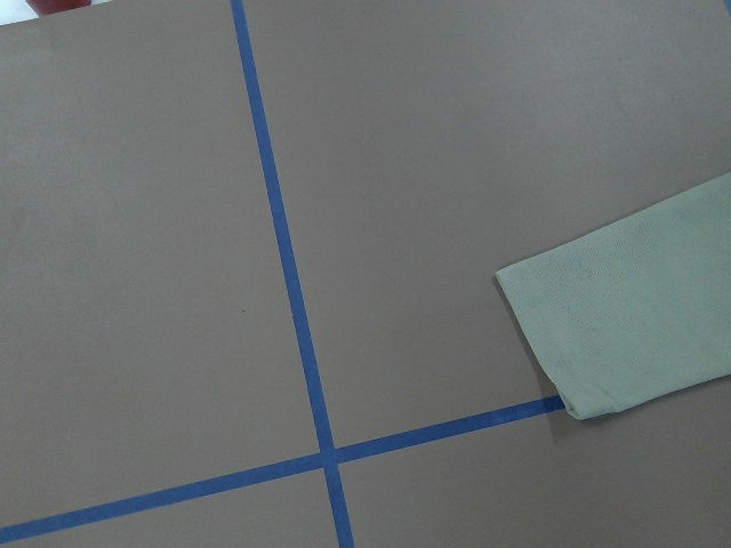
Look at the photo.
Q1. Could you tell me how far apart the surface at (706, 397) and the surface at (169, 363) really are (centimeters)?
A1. 37.7cm.

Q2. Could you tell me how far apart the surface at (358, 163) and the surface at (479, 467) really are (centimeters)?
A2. 23.8cm.

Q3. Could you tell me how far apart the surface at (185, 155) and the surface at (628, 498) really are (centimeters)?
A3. 40.4cm.

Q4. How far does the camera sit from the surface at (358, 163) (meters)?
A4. 0.411m.

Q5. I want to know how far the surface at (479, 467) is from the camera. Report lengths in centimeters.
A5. 36.0cm.

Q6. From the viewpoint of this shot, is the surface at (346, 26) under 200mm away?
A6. No.

